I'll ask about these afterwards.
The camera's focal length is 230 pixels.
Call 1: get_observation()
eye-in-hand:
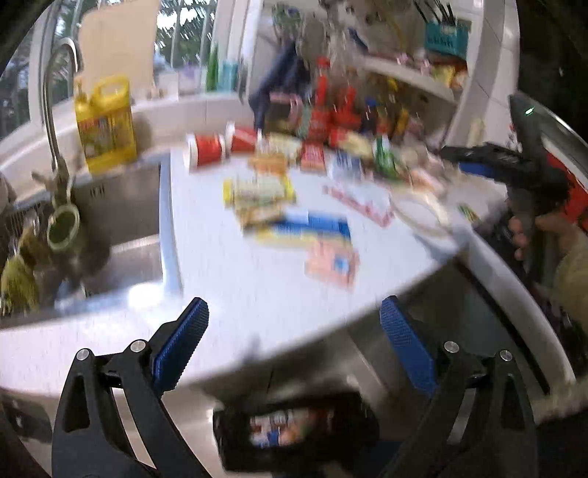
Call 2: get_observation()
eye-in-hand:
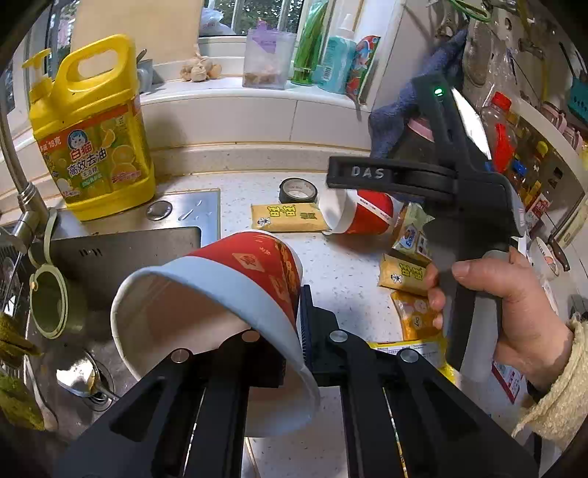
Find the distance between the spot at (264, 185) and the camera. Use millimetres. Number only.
313
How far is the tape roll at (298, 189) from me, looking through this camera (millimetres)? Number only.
293
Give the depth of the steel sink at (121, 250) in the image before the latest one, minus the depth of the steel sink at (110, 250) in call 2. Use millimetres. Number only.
288
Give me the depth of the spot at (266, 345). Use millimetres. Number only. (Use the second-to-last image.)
197
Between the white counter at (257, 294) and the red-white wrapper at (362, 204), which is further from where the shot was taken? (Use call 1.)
red-white wrapper
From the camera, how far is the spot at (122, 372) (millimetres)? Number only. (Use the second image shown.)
129
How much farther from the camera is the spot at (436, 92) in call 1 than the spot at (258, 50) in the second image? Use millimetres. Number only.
243
